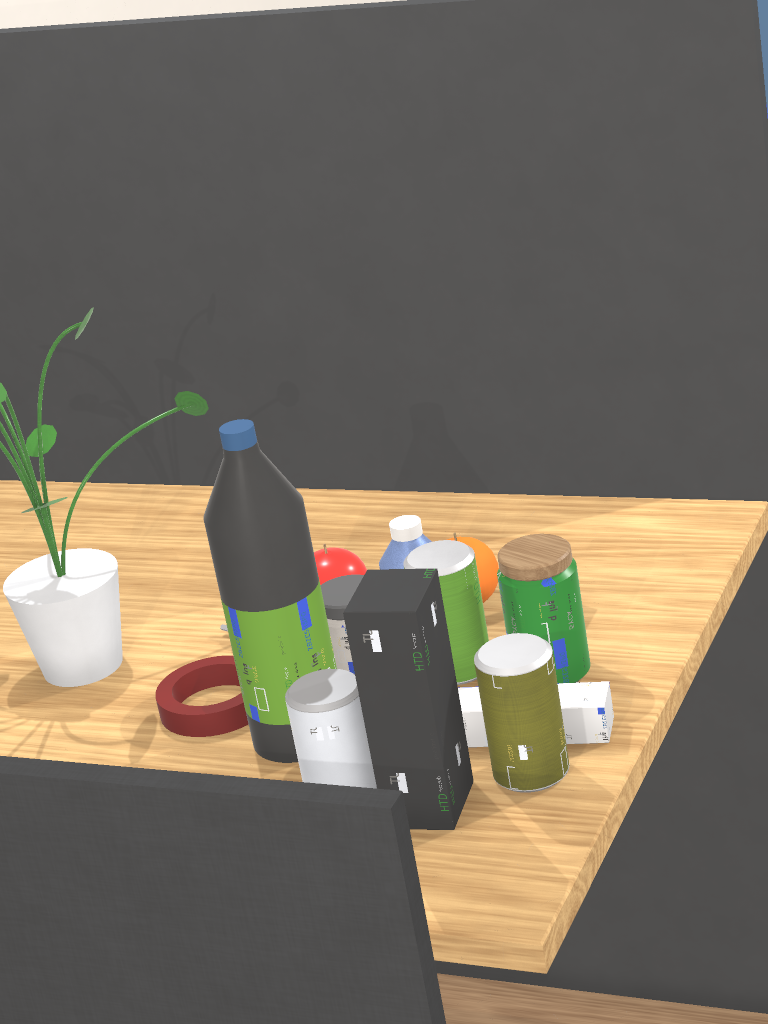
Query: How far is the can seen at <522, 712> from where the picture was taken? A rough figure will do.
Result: 1.8 m.
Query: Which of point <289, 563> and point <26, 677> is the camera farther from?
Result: Point <26, 677>.
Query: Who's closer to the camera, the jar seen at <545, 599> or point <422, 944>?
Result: Point <422, 944>.
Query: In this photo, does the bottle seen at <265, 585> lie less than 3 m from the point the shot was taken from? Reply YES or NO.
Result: YES.
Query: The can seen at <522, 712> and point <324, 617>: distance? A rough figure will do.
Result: 0.2 m.
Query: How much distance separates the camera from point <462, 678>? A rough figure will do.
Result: 2.0 m.
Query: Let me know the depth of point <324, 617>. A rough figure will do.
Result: 1.9 m.
